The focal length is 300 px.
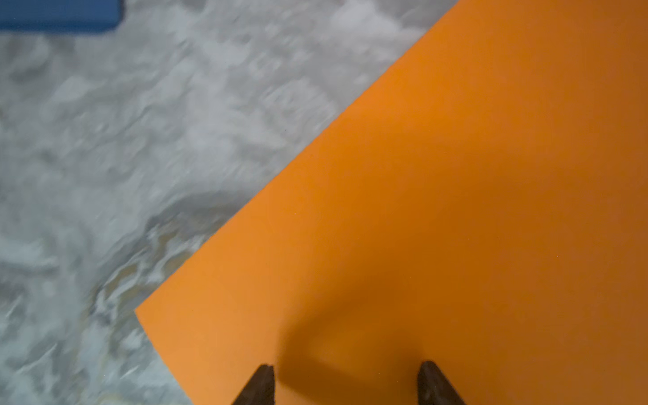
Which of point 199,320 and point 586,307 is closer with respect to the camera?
point 586,307

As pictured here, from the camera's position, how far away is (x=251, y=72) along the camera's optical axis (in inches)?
4.13

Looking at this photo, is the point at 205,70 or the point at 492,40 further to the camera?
the point at 205,70

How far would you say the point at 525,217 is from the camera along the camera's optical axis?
8.3 centimetres

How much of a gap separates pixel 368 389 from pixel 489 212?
63mm

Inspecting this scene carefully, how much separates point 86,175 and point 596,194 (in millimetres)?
171

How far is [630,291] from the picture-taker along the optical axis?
0.250ft

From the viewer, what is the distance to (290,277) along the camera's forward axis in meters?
0.10

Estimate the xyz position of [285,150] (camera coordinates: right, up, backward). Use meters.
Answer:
(-0.013, 0.016, -0.102)

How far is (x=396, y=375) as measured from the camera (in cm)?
8.9

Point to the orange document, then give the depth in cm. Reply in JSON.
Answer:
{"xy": [538, 180], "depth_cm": 8.2}

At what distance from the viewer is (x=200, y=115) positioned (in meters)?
0.11

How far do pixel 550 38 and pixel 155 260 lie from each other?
146 mm

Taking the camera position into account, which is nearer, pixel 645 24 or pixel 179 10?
pixel 645 24

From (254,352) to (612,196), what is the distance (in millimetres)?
118

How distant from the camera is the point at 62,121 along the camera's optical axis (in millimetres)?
122

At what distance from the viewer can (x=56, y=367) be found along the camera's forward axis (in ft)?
0.41

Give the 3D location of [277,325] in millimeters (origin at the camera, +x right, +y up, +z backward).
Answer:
(-15, -38, -98)
